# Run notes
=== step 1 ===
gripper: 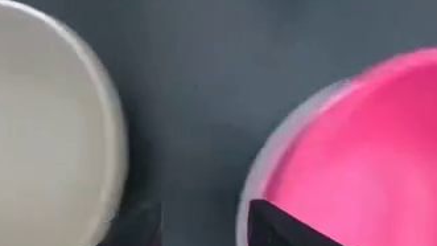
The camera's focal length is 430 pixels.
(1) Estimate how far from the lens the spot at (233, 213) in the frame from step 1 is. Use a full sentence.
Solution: The range from the camera to the spot at (233, 213) in the frame from step 1 is 256 mm.
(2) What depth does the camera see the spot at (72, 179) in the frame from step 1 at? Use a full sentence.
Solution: The scene depth at the spot at (72, 179) in the frame from step 1 is 239 mm.
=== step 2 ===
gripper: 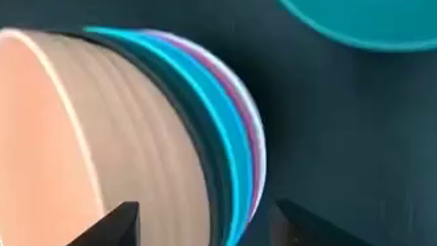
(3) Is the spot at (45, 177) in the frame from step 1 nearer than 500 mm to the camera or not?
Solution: yes
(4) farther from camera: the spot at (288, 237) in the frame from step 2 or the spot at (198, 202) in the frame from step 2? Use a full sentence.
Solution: Comparing the spot at (198, 202) in the frame from step 2 and the spot at (288, 237) in the frame from step 2, the more distant object is the spot at (198, 202) in the frame from step 2.
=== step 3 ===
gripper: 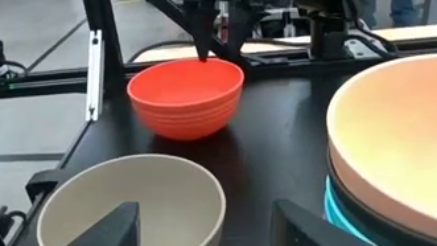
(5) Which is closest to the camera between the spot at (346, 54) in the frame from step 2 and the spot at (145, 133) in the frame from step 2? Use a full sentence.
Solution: Between the spot at (145, 133) in the frame from step 2 and the spot at (346, 54) in the frame from step 2, the nearer to the camera turns out to be the spot at (145, 133) in the frame from step 2.
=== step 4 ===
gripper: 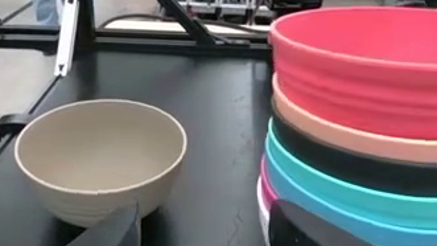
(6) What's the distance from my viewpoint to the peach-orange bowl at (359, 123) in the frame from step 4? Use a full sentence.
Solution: Measured from the camera, the peach-orange bowl at (359, 123) in the frame from step 4 is 225 mm away.
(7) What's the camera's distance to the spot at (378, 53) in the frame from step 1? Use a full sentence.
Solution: From the look of it, the spot at (378, 53) in the frame from step 1 is 264 mm from the camera.
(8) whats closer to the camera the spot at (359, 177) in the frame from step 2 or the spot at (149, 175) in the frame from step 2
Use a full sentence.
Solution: Of the spot at (359, 177) in the frame from step 2 and the spot at (149, 175) in the frame from step 2, the camera is closer to the spot at (149, 175) in the frame from step 2.
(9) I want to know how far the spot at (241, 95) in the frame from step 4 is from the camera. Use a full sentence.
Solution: From the look of it, the spot at (241, 95) in the frame from step 4 is 629 mm from the camera.
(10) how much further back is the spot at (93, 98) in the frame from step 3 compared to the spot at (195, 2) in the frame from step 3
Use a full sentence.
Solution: The additional distance from the camera to the spot at (93, 98) in the frame from step 3, beyond the spot at (195, 2) in the frame from step 3, is 123 mm.
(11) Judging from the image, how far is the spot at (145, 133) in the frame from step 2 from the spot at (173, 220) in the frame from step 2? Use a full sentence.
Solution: The 3D distance between the spot at (145, 133) in the frame from step 2 and the spot at (173, 220) in the frame from step 2 comes to 30 mm.
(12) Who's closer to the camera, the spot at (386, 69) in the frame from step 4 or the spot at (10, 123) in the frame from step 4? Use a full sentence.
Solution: Comparing the spot at (386, 69) in the frame from step 4 with the spot at (10, 123) in the frame from step 4, the nearer to the camera is the spot at (386, 69) in the frame from step 4.
